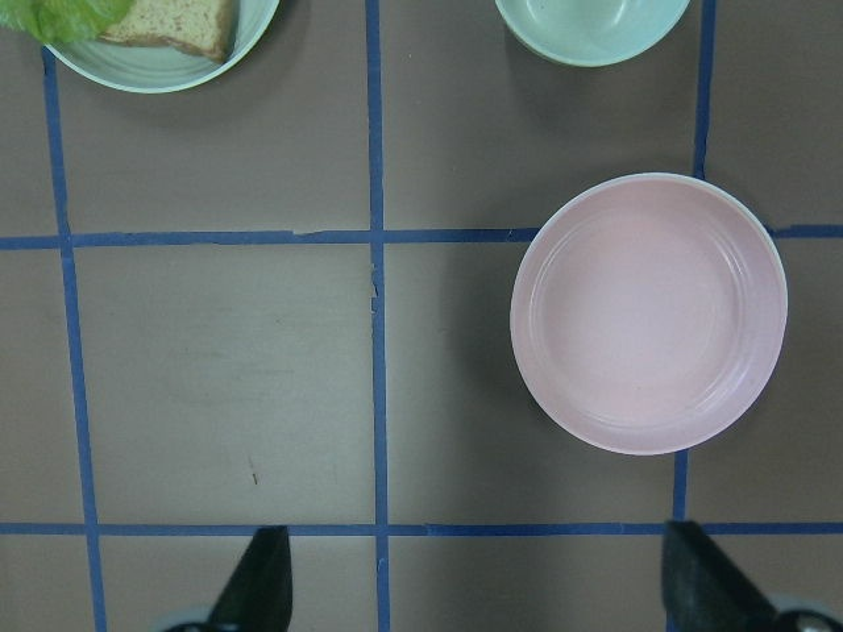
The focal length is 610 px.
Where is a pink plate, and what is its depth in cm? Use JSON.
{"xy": [648, 316], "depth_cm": 47.0}
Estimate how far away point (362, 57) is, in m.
0.450
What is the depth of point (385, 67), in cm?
45.1
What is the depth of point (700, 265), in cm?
46.1
